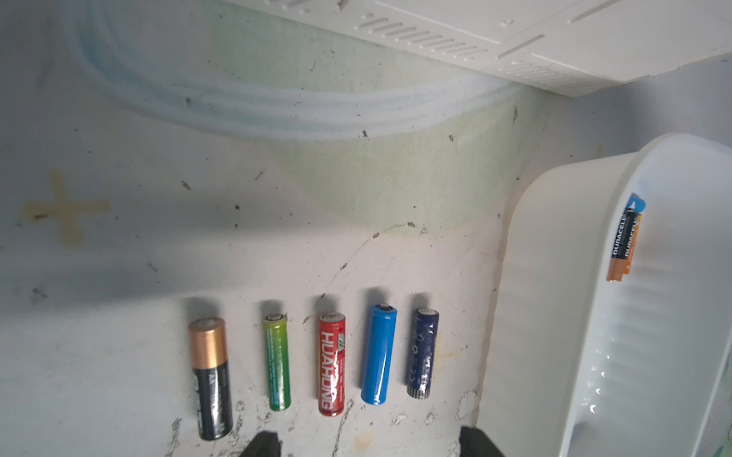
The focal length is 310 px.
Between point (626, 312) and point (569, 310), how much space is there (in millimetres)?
163

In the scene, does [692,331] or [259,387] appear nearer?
[259,387]

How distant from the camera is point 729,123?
0.28m

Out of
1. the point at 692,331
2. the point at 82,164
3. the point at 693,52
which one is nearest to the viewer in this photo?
the point at 82,164

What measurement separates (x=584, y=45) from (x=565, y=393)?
0.14m

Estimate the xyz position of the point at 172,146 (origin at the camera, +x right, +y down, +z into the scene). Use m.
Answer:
(-0.073, -0.029, 0.122)

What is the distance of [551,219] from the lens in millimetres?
161

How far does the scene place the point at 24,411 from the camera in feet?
0.37

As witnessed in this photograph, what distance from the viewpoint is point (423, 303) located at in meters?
0.18

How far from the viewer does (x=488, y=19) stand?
121 millimetres

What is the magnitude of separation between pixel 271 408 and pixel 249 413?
0.01 m

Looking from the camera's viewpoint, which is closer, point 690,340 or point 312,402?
point 312,402

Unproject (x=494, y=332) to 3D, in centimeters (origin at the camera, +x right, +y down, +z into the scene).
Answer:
(8.2, 6.3, 19.4)

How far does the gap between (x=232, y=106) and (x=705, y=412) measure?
1.102 feet

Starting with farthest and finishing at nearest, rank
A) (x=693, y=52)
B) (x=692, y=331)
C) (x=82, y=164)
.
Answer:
1. (x=692, y=331)
2. (x=693, y=52)
3. (x=82, y=164)

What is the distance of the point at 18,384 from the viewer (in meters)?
0.11

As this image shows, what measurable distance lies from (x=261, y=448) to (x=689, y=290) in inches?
11.58

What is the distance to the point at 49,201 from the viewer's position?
109mm

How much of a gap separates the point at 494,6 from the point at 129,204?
148 millimetres

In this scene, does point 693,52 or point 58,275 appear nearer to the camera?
point 58,275

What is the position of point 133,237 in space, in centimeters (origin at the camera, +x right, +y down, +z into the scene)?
(-8.9, 0.4, 12.0)

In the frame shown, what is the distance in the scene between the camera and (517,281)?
17.8 cm

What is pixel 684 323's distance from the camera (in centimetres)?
21.6
